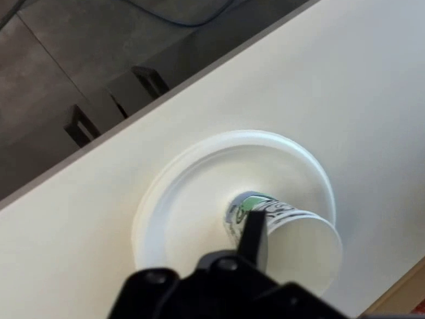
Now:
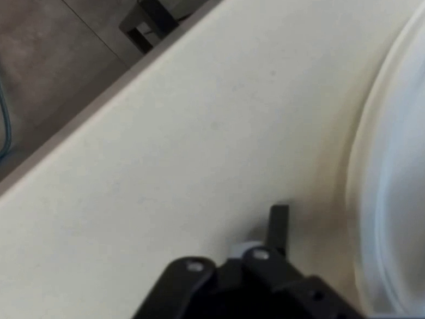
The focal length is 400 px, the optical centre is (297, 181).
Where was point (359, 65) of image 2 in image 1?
[150, 180]
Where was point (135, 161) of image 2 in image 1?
[39, 214]
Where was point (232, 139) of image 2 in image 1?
[84, 208]
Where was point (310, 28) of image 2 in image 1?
[125, 166]
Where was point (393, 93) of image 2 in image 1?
[156, 196]
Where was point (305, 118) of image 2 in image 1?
[121, 201]
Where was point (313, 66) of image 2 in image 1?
[126, 180]
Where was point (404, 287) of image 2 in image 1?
hidden
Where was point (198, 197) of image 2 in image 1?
[65, 230]
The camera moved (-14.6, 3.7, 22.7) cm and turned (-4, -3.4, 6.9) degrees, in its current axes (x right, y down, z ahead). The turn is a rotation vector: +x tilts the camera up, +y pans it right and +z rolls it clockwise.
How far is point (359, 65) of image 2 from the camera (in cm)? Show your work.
In image 1: (150, 180)
Lens distortion: small
Without the rotation = (150, 180) rotated by (4, 3.4, -6.9) degrees = (175, 168)
Disparity in x = 175 - 359 = -184 px
Pixels from centre = 175 - 297 = -122 px
Depth = (focal length * move right - pixels from centre * move ahead) / disparity = (400 * (-14.6) - (-122) * 22.7) / (-184) = (-5840 - (-2769.4)) / (-184) = -3070.6 / (-184) = 16.7 cm
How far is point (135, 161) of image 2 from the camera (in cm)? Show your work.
In image 1: (39, 214)
Lens distortion: small
Without the rotation = (39, 214) rotated by (4, 3.4, -6.9) degrees = (77, 213)
Disparity in x = 77 - 135 = -58 px
Pixels from centre = 77 - 297 = -220 px
Depth = (focal length * move right - pixels from centre * move ahead) / disparity = (400 * (-14.6) - (-220) * 22.7) / (-58) = (-5840 - (-4994)) / (-58) = -846 / (-58) = 14.6 cm
